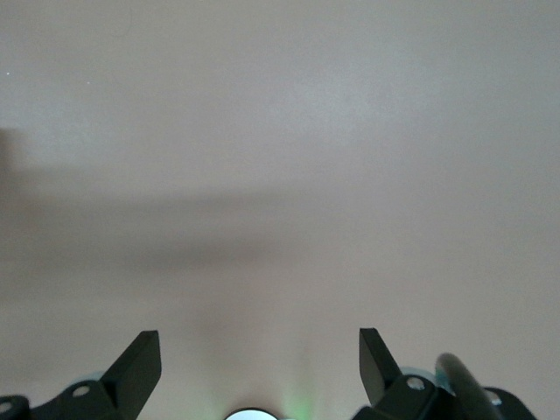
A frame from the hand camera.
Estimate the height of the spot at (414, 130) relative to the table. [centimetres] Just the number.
0.0
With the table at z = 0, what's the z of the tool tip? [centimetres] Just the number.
46.7
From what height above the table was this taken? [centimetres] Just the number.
61.4
